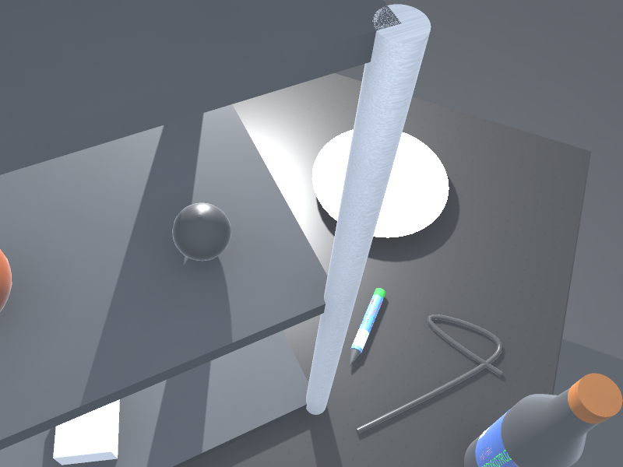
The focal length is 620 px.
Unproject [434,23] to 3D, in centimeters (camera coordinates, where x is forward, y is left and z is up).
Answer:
(194.4, -38.2, 65.4)

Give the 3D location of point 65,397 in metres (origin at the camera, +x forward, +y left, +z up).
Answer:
(0.382, 0.150, -0.100)

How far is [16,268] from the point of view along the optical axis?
1.396 feet

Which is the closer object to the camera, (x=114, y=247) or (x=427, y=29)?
(x=427, y=29)

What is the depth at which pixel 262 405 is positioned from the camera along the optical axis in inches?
24.36

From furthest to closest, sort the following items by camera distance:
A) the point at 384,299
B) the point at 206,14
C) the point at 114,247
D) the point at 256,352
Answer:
the point at 384,299
the point at 256,352
the point at 114,247
the point at 206,14

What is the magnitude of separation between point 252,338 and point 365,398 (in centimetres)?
26.7

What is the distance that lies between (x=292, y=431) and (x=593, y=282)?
1.106 metres

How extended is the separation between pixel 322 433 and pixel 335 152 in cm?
34.9

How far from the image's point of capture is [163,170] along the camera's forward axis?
47.7 centimetres

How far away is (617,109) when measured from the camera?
1795 millimetres

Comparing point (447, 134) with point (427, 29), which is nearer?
point (427, 29)

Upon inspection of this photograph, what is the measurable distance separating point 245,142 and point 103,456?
318mm

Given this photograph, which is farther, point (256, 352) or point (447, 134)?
point (447, 134)

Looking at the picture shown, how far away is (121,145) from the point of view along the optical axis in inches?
19.19

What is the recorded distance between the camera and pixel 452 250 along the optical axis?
747mm

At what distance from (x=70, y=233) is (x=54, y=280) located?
38mm

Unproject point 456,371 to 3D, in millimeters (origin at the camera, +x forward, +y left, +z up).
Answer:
(666, -155, -148)

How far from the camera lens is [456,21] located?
77.03 inches

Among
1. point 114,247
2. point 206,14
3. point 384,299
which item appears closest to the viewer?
point 206,14

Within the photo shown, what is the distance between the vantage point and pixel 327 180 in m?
0.774

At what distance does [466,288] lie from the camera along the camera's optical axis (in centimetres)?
72.0
